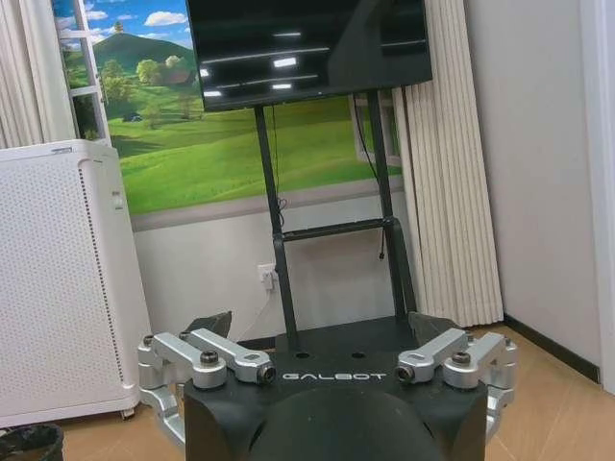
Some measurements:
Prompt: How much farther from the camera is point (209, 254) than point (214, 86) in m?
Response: 0.34 m

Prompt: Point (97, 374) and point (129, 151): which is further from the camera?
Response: point (129, 151)

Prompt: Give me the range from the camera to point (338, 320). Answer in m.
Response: 1.91 m

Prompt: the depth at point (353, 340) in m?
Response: 1.65 m

